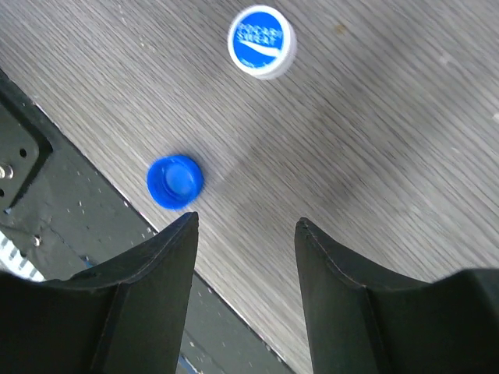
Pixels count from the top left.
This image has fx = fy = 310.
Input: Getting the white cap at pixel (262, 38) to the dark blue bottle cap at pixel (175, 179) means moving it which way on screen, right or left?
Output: left
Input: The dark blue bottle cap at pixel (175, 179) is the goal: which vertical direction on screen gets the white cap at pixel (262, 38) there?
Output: down
